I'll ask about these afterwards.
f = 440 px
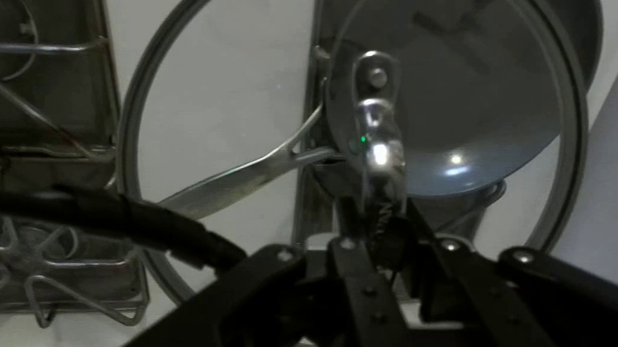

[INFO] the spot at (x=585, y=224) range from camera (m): 0.544
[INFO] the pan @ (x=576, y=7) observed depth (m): 0.371
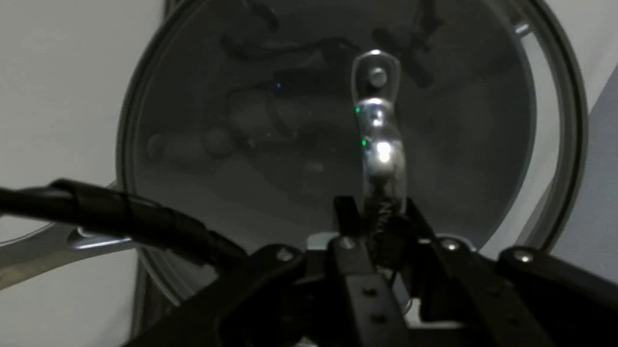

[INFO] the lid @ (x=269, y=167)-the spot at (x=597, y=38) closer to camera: lid @ (x=269, y=167)
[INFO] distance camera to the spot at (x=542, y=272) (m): 0.116
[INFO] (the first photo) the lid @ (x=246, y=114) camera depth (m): 0.414
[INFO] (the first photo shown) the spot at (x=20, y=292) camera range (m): 0.485
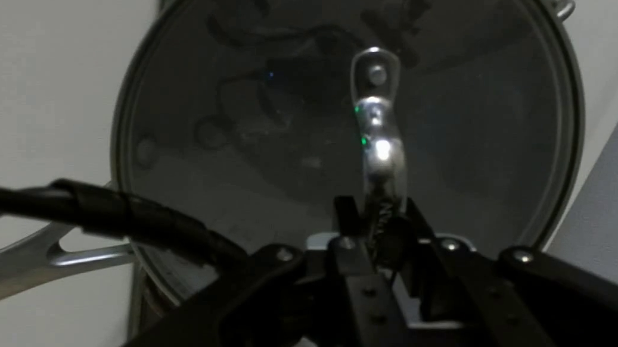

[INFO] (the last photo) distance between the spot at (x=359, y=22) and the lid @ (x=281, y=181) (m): 0.080
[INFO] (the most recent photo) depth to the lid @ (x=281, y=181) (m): 0.213
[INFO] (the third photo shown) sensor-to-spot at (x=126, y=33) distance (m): 0.241
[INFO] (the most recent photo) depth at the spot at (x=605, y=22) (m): 0.274
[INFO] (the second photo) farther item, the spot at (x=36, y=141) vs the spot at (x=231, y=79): spot at (x=36, y=141)
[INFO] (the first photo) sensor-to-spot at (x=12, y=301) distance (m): 0.495
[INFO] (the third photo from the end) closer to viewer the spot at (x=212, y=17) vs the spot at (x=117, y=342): spot at (x=212, y=17)
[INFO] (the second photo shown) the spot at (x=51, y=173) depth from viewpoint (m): 0.292
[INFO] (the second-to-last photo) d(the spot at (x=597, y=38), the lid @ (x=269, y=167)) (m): 0.245
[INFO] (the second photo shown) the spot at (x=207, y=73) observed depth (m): 0.205
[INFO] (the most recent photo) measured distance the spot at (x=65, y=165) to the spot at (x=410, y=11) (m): 0.219
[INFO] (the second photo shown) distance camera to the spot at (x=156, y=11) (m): 0.257
